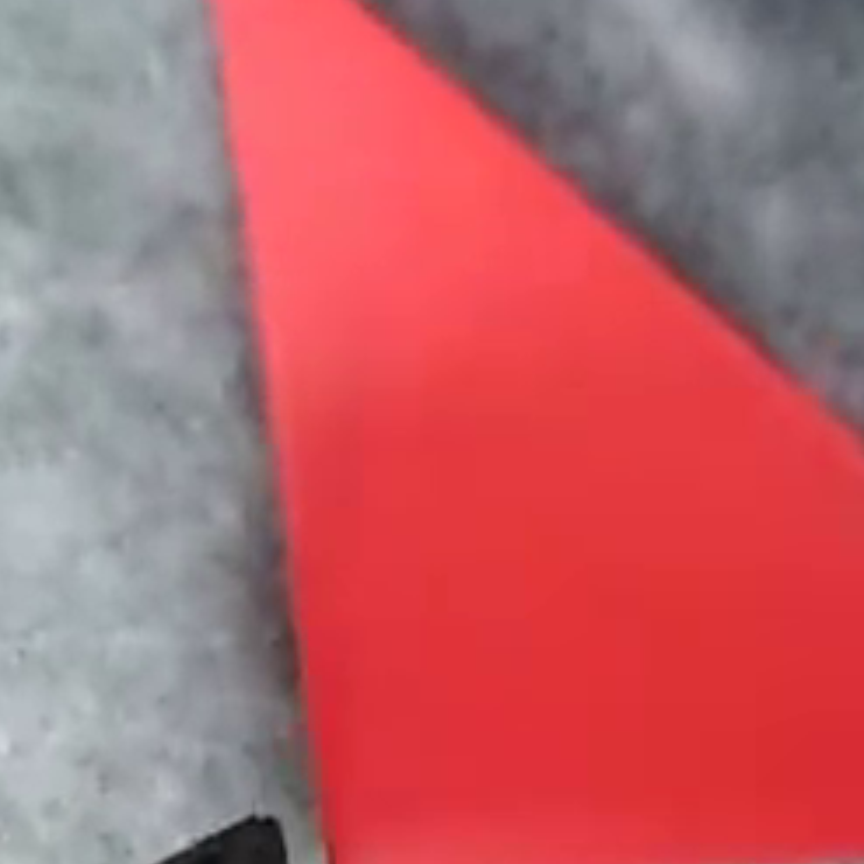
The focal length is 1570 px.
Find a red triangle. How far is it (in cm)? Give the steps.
Position in the image: (631, 617)
Edge pixels: (329, 844), (755, 352)
Size in the image = sqrt((755 - 329)**2 + (844 - 352)**2) = 651 px
Actual size ~ 4.8 cm
Distance = focal length * actual size / size in the image = 1570 * 4.8 / 651 = 11.6 cm
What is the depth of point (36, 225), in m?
0.111
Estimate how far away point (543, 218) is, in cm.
10.5
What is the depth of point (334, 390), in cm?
11.0
